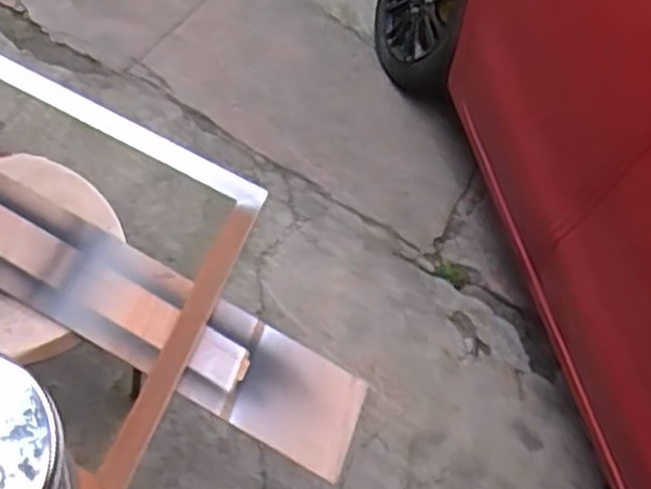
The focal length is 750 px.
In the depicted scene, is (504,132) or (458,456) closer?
(458,456)

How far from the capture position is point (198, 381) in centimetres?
116.1

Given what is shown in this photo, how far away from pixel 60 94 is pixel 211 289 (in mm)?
474

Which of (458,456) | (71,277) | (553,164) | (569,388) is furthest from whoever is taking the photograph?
(553,164)

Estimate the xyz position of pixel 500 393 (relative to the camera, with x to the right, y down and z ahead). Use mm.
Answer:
(388, 339, 1878)

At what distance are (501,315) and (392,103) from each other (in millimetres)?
704

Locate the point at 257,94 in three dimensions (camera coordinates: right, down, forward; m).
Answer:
(-0.198, -0.438, 2.185)

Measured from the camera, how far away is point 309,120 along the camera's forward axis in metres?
2.19

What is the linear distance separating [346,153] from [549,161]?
1.783 ft

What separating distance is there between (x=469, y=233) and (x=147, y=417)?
4.253ft

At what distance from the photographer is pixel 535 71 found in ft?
7.32

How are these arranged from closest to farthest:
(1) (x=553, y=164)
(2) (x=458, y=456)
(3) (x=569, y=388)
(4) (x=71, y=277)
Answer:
1. (4) (x=71, y=277)
2. (2) (x=458, y=456)
3. (3) (x=569, y=388)
4. (1) (x=553, y=164)

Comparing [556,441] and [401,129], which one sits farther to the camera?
[401,129]

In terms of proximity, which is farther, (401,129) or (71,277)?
(401,129)

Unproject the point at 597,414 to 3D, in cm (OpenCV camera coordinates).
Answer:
(61.9, 39.2, 196.9)

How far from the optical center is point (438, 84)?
232.7 cm

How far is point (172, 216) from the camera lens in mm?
1824

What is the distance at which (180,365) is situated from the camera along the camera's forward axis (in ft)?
3.70

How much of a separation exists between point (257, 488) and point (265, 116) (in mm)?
1050

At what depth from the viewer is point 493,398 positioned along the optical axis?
1.86 meters

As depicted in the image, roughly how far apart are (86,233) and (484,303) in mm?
1159

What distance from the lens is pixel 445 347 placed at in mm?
1900

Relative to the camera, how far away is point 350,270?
1.94 metres
